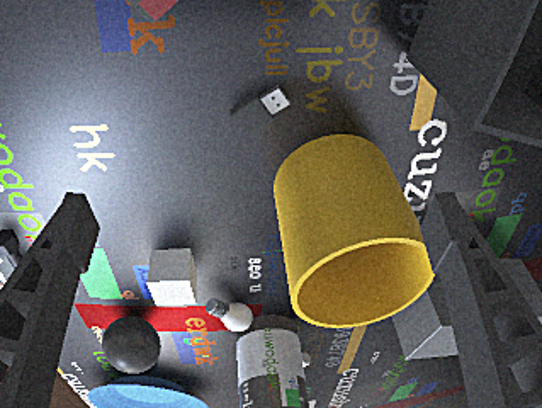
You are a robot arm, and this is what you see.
Which is at a greater distance from the camera, the mug at <338, 216> or the bulb at <230, 313>?
a) the bulb b) the mug

a) the bulb

Which one's further back, the bolt at <7, 245> or the plug at <259, 109>?
a) the bolt b) the plug

a) the bolt

Between the bolt at <7, 245> and the cube at <172, 277>, what's the distance?
a) 128 mm b) 224 mm c) 73 mm d) 42 mm

a) 128 mm

Has the cube at <172, 277> got more than 460 mm of space between it and the camera?
a) No b) Yes

a) No

